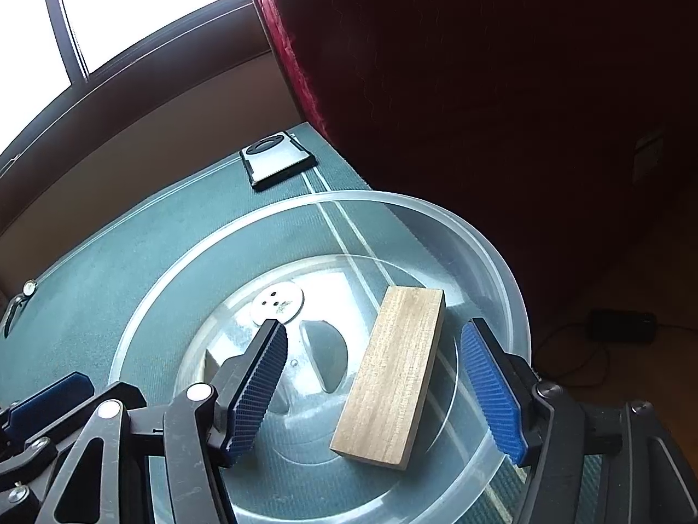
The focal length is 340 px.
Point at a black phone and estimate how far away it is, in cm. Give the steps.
Pixel: (276, 157)
Edge pixels: (246, 172), (303, 145)
Span in the image = sqrt((303 - 246)^2 + (172 - 145)^2) = 63 px
Physical span ≈ 7.6 cm
Distance from the camera = focal length * physical span / span in the image = 340 * 7.6 / 63 = 41.0 cm
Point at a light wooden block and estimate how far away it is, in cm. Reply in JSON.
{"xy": [393, 370], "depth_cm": 13.8}
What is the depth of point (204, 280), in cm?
21.6
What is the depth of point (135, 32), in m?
0.522
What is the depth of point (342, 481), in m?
0.114
